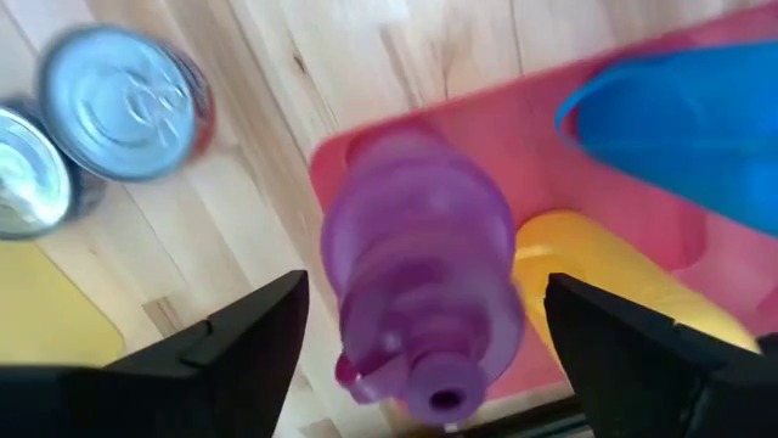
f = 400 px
Operator: Work out whether, in its camera frame, the gripper shifts up or down to point straight at the can @ <125, 96>. Tell me briefly.
Robot: Go up to aim at the can @ <125, 96>.
Operator: In a straight line, how far is the bottle @ <417, 235> from the fingertips? Tell me briefly.
Robot: 1.5cm.
Operator: i need the depth for the can @ <125, 96>
Tell me briefly.
Robot: Roughly 22.0cm.
Operator: Relative to the gripper, is the can @ <125, 96> on the left? Yes or no?
Robot: yes
